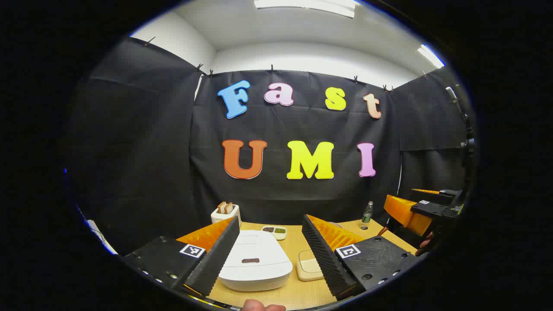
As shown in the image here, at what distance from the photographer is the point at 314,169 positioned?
927mm

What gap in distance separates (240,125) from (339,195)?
2.992 feet

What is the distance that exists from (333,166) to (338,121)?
378 mm

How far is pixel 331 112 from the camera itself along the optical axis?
0.926 metres

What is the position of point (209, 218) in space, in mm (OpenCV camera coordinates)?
(-530, 538, 891)

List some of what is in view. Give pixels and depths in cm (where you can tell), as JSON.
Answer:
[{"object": "two-part sauce dish", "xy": [274, 232], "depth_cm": 68.2}, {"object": "beige square lid", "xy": [309, 268]}, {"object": "small dark button", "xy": [250, 260]}, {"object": "small bottle", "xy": [367, 214], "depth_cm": 60.7}, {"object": "white toaster", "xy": [225, 212], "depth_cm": 64.2}]

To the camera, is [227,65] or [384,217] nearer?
[384,217]

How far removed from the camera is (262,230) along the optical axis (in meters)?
0.699

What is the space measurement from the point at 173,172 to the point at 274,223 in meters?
0.796

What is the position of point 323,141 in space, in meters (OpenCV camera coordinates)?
(0.330, -0.133, 0.935)

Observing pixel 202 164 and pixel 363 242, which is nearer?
pixel 363 242

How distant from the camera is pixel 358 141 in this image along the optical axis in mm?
869

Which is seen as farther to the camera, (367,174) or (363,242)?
(367,174)

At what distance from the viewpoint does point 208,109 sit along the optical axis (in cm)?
92.9

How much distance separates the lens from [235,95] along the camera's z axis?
37.26 inches

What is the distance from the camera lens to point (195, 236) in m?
0.079

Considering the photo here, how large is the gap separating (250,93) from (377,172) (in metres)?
1.178

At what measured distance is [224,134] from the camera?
93.2 cm
